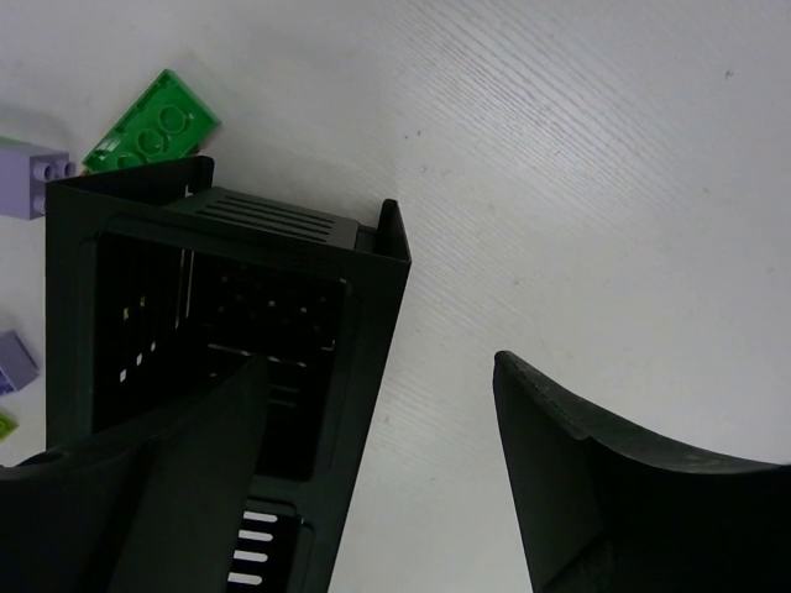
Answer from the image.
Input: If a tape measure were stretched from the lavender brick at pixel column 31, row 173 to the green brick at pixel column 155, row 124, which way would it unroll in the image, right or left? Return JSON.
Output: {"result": "right"}
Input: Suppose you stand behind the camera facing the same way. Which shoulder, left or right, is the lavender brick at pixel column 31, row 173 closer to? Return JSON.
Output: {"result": "left"}
